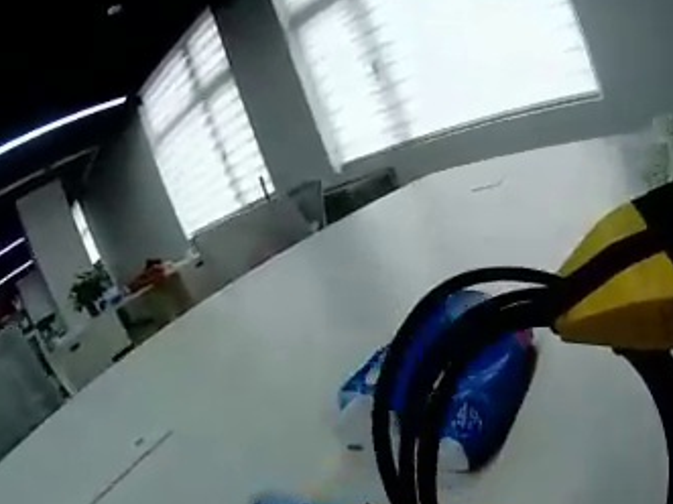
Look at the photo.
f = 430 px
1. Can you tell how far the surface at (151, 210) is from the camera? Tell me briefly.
Approximately 4.905 metres.
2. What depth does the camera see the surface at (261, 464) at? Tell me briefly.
It's about 0.292 metres away.
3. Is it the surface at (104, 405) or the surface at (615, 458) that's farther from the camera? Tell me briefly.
The surface at (104, 405) is further away.
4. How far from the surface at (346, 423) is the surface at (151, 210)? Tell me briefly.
I get 5.230 metres.
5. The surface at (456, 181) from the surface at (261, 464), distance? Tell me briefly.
Looks like 1.110 metres.
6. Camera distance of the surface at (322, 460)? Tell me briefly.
That's 0.267 metres.
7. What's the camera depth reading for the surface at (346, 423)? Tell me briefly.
Around 0.243 metres.
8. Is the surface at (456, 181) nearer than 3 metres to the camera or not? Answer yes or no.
yes
